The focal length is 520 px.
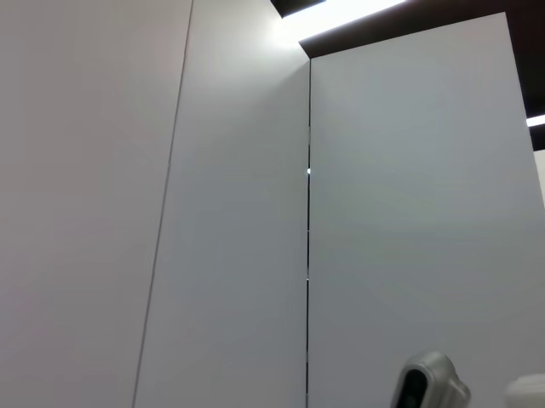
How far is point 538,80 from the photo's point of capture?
8.981ft

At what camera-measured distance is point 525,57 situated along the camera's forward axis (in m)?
2.644

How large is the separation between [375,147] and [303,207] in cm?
18.4

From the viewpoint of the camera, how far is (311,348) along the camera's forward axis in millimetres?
926

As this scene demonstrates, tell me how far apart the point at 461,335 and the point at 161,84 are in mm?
584

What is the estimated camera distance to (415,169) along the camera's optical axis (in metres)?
0.953

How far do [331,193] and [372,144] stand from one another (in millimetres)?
124

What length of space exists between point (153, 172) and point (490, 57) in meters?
0.684

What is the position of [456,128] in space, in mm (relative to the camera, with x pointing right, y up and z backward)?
(342, 140, -942)

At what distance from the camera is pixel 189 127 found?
706 millimetres

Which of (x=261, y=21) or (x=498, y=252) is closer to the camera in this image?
(x=498, y=252)

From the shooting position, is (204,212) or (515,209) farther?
(515,209)

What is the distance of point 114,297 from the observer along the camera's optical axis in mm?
539

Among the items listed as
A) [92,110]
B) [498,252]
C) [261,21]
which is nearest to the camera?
[92,110]

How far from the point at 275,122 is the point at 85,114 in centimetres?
47.1

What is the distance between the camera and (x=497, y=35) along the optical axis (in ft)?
3.189

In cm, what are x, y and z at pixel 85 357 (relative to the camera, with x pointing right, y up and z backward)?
(-17.2, -14.4, -49.6)

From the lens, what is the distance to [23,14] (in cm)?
48.5

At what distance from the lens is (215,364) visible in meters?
0.682

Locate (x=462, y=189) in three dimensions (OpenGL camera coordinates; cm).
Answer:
(33.6, 3.0, -89.6)

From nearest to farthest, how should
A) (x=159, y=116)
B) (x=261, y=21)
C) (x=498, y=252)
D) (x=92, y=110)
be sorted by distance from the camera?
(x=92, y=110) < (x=159, y=116) < (x=498, y=252) < (x=261, y=21)

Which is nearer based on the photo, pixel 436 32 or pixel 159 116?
pixel 159 116

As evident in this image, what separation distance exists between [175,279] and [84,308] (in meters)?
0.145
